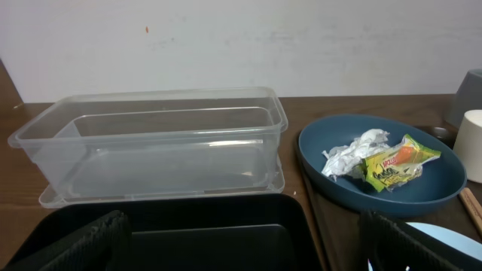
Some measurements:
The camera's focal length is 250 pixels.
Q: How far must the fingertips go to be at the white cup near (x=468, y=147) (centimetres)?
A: approx 37.8 centimetres
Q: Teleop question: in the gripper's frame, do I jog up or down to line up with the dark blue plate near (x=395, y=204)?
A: Shift down.
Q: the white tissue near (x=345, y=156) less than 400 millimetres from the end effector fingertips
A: yes
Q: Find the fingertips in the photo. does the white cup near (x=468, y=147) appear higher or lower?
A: The white cup near (x=468, y=147) is higher in the photo.
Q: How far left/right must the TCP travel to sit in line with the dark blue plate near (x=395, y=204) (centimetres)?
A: Around 15.9 centimetres to the right.
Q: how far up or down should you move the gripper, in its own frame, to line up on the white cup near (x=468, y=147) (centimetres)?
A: The gripper's vertical error to the white cup near (x=468, y=147), expressed in its own frame, is 8.3 centimetres down.
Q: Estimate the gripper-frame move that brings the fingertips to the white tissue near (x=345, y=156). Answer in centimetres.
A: Move the gripper 14.3 centimetres to the right, 10.4 centimetres down and 22.3 centimetres forward.
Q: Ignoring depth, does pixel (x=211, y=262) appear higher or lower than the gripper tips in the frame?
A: Pixel (x=211, y=262) is lower in the frame.
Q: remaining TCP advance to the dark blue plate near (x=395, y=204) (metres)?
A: About 0.124 metres, forward only.
